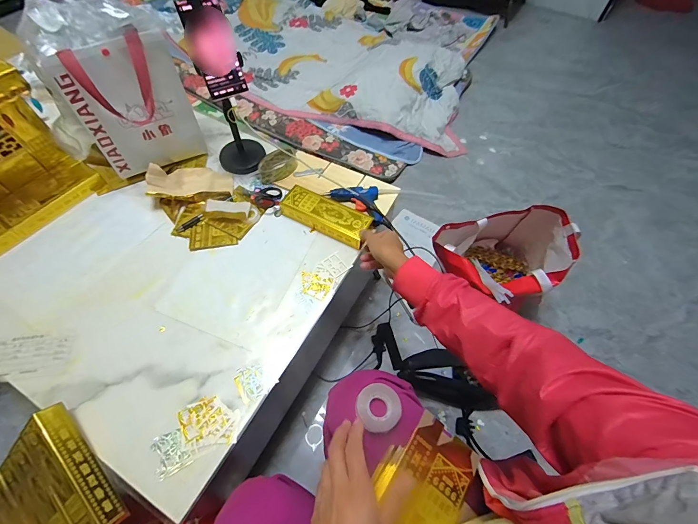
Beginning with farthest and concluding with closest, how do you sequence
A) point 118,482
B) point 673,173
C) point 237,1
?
1. point 237,1
2. point 673,173
3. point 118,482

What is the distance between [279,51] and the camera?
1.597 metres

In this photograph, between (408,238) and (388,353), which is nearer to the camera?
(388,353)

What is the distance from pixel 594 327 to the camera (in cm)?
93.9

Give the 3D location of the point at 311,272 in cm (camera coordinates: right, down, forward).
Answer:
(-7.4, 2.1, 66.2)

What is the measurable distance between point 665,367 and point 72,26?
1471mm

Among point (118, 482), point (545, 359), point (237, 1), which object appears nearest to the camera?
point (545, 359)

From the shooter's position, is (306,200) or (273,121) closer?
(306,200)

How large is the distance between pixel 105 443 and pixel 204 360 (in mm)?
179

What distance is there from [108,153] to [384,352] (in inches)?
31.39

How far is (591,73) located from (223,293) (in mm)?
1829

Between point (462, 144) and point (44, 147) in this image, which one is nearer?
point (44, 147)

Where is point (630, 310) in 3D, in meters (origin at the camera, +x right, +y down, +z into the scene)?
(0.788, 0.137, 0.941)

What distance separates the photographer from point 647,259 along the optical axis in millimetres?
998

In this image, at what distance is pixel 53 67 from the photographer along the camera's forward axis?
0.552 m

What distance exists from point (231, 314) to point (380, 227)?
343 millimetres

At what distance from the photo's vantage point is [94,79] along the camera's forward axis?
0.597m

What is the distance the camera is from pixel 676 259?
3.245 ft

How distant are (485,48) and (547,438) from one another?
6.305 feet

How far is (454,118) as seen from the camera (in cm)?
138.7

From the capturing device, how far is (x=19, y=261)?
0.655m

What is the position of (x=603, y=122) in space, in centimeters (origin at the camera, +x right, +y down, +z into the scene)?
(100.3, -55.1, 132.4)

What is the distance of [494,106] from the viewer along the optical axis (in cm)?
148.4
